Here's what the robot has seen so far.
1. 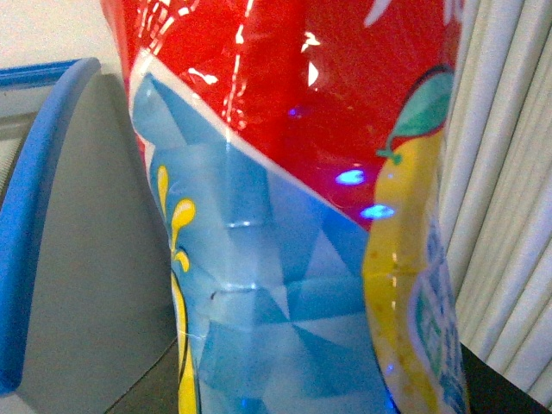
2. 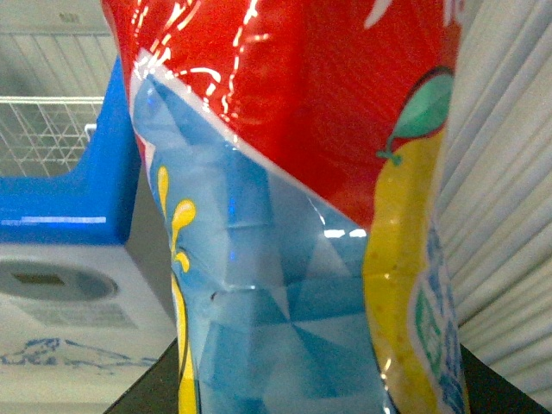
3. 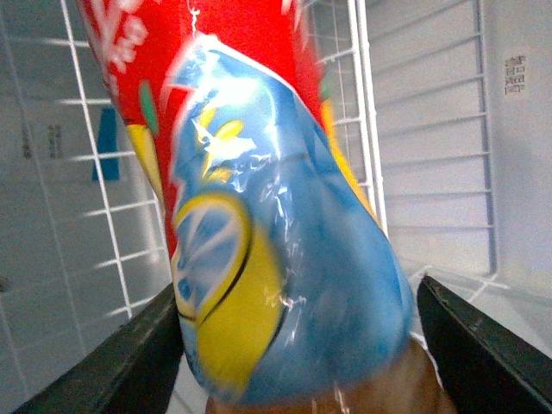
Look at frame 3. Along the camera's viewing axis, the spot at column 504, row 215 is 35 cm out.
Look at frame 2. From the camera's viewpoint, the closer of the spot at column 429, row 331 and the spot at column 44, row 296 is the spot at column 429, row 331.
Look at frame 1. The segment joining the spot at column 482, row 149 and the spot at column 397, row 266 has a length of 34 cm.
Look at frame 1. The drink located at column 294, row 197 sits 6 cm from the camera.
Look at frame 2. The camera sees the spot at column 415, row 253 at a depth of 7 cm.
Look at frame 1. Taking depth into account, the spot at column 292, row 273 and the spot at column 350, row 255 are 1 cm apart.
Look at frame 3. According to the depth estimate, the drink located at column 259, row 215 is 7 cm from the camera.
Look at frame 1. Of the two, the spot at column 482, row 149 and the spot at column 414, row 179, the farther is the spot at column 482, row 149.
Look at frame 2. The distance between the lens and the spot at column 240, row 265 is 6 cm.
